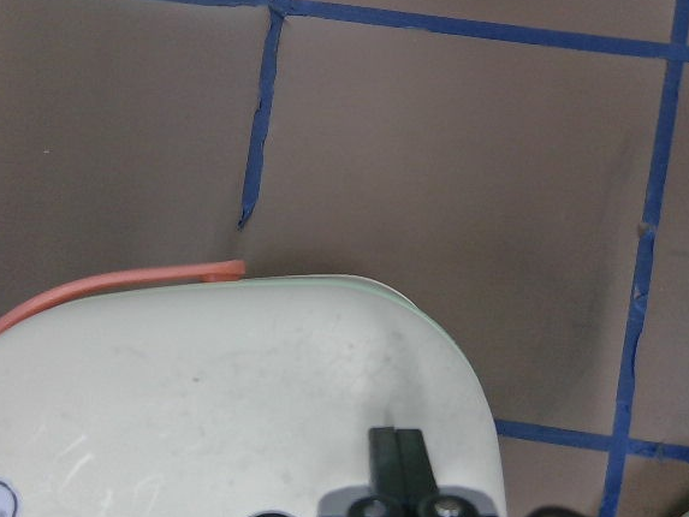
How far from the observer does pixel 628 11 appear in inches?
13.14

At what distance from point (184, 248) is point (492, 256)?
7.55 inches

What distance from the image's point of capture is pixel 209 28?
35.2cm

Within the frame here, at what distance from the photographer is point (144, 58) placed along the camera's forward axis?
0.35m

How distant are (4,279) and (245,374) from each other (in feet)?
0.91

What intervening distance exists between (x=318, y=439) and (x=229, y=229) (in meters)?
0.21

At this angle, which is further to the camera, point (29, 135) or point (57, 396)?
point (29, 135)

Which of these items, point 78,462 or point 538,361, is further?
point 538,361

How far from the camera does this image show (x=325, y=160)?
34.8 cm

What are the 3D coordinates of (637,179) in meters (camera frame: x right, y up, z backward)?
(0.177, 0.048, -0.334)

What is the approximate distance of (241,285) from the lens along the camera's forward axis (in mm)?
185

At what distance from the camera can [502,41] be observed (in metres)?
0.34

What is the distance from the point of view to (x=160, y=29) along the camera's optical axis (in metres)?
0.35

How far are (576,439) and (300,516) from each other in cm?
23.9

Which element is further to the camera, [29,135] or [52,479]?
[29,135]

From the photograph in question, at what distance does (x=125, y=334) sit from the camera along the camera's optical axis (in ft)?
0.55

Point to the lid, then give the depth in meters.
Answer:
[208,416], 0.160 meters

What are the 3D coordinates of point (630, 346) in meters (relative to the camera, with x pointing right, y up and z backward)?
(0.173, -0.054, -0.336)
